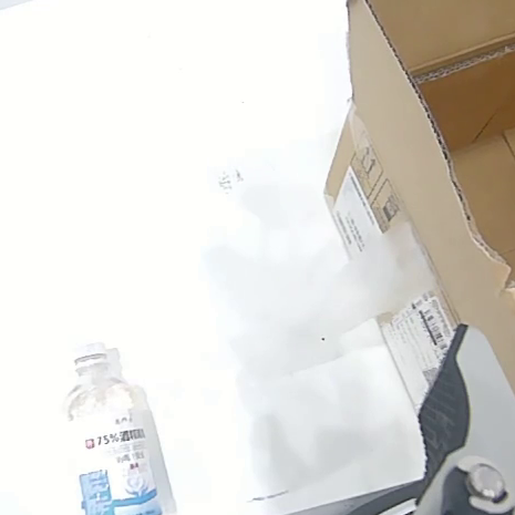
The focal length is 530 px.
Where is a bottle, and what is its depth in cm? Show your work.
Location: (117, 471)
Opposite edges: (74, 458), (158, 446)
Apparent size = √((158 − 74)² + (458 − 446)²) = 85 px
Physical size ≈ 6.9 cm
Depth = focal length × physical size ÷ apparent size = 530 × 6.9 ÷ 85 = 43.0 cm
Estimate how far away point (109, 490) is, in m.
0.414
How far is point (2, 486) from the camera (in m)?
0.451
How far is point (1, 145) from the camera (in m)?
0.501
